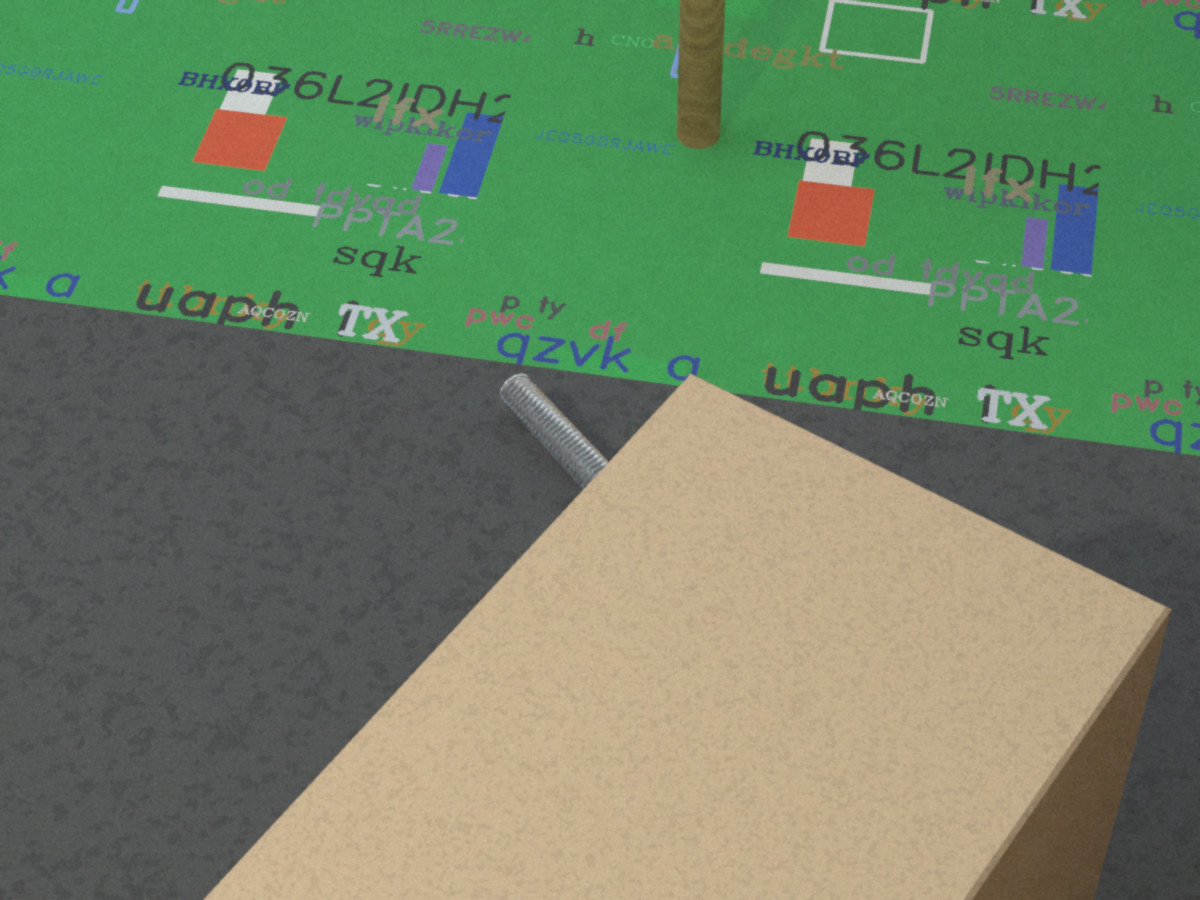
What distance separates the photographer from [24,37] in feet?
5.418

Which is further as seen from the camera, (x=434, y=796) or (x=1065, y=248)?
(x=1065, y=248)

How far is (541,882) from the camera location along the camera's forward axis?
0.346 meters

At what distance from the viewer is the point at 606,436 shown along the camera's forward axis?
1.719 ft

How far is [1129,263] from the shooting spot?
4.917 feet

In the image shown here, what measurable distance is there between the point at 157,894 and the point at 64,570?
81 millimetres

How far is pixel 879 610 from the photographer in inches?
14.91

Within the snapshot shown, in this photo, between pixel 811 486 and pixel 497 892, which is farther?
pixel 811 486

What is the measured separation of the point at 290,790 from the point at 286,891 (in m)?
0.119

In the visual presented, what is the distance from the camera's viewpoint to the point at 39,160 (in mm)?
1568

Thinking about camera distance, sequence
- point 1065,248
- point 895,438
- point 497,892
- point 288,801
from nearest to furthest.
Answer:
point 497,892, point 288,801, point 895,438, point 1065,248

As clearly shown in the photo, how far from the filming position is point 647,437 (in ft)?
1.322

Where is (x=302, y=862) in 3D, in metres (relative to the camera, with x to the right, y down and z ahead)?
(-0.042, 0.058, 0.349)

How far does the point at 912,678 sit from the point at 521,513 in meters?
0.155

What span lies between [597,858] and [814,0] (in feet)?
4.529

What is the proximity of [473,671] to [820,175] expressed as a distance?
1.211 metres

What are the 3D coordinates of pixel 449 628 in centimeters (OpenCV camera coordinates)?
(-3.0, 3.5, 49.0)

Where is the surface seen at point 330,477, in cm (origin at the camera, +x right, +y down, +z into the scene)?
(-5.6, 0.6, 51.6)

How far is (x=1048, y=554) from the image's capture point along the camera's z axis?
1.266 feet

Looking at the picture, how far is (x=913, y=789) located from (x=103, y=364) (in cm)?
24.8

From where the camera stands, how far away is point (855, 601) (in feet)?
1.246

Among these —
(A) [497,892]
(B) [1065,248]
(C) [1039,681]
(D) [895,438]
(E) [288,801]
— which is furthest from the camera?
(B) [1065,248]

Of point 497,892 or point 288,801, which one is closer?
point 497,892
